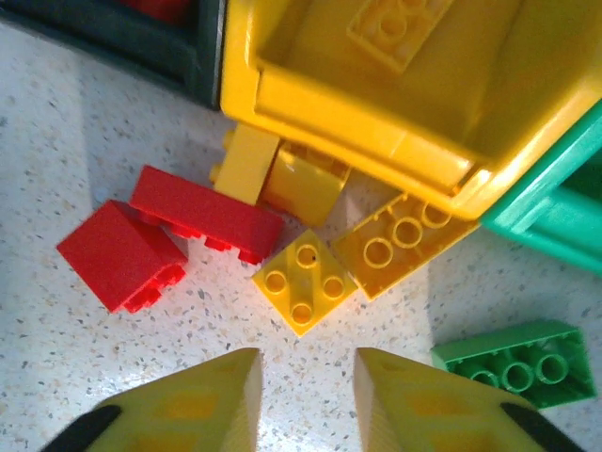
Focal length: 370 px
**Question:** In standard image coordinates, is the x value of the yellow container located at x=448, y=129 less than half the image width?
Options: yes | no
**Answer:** no

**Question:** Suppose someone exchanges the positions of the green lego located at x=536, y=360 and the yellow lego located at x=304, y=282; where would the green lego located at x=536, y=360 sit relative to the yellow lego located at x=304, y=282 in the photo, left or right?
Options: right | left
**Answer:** left

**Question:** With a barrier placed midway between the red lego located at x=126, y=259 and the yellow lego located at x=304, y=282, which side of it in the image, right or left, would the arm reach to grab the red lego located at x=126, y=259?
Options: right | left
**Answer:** left

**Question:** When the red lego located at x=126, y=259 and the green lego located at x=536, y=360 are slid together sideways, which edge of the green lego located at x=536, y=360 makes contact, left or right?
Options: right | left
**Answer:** left

